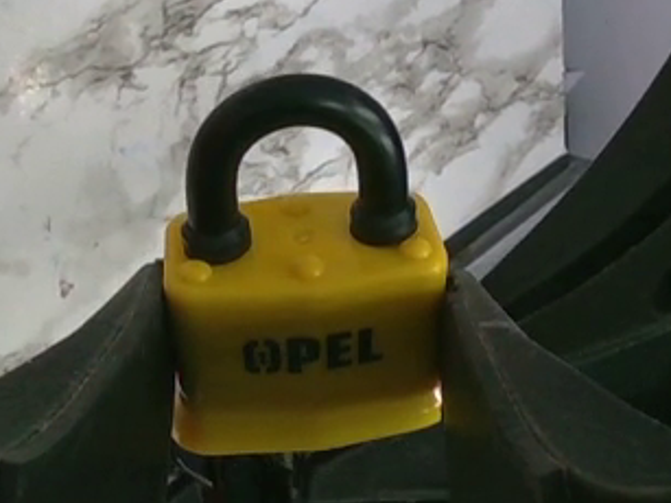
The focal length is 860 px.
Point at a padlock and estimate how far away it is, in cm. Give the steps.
Location: (304, 296)
Edges: (165, 271), (445, 254)
Span in the image = √((445 − 165)² + (271 − 254)²) = 281 px
True span ≈ 4.3 cm
Depth = focal length × true span / span in the image = 860 × 4.3 / 281 = 13.2 cm
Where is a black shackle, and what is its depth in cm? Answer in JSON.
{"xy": [280, 103], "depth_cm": 12.0}
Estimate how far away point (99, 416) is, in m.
0.09
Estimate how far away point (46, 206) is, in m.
0.36
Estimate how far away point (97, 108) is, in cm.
36.5
